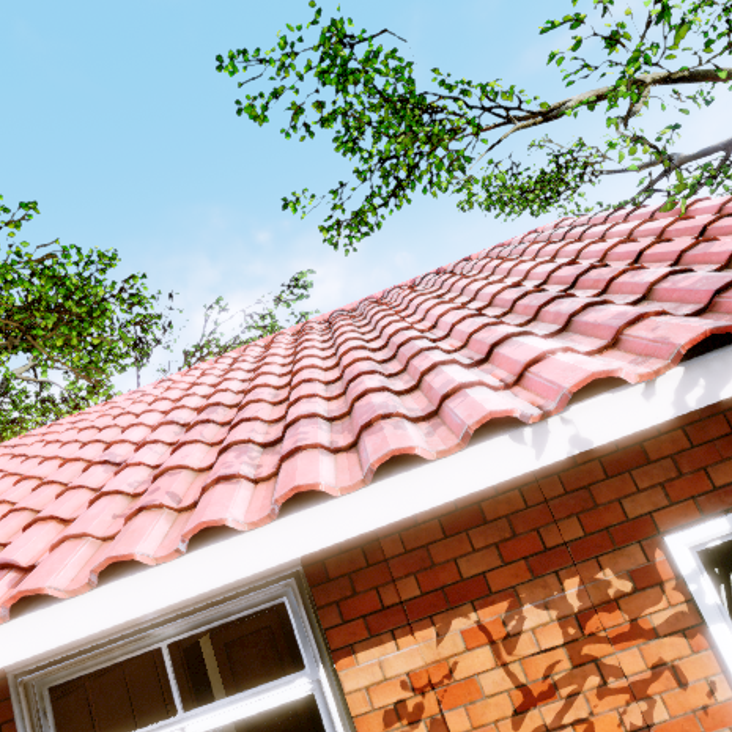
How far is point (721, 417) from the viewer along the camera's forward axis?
300 centimetres

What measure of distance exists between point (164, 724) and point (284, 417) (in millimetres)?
2144

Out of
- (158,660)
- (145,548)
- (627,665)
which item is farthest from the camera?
(158,660)

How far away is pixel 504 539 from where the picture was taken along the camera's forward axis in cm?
291

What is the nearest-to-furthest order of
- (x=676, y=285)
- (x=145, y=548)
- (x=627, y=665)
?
(x=145, y=548)
(x=627, y=665)
(x=676, y=285)

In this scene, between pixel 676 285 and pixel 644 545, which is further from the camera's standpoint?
pixel 676 285

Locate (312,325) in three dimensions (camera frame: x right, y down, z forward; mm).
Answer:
(-824, -581, 7653)

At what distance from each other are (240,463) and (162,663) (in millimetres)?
2927

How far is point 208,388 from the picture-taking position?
6177 mm

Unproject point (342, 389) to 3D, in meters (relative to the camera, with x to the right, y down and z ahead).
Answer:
(-0.19, 0.20, 3.97)

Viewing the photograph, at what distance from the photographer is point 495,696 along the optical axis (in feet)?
8.80

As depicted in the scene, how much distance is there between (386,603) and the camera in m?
2.86

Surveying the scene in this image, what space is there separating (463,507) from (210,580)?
4.90 ft

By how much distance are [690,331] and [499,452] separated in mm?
1058

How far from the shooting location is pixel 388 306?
6.79m

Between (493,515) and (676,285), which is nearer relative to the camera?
(493,515)

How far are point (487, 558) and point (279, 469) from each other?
1.32 meters

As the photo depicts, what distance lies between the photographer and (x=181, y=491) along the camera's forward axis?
308 cm

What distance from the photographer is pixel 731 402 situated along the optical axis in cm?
302

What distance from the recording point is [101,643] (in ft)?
9.59

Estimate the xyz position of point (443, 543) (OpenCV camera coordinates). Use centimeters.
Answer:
(45, 107, 293)

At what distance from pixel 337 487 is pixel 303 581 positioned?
2.93ft

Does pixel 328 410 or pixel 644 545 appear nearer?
pixel 644 545
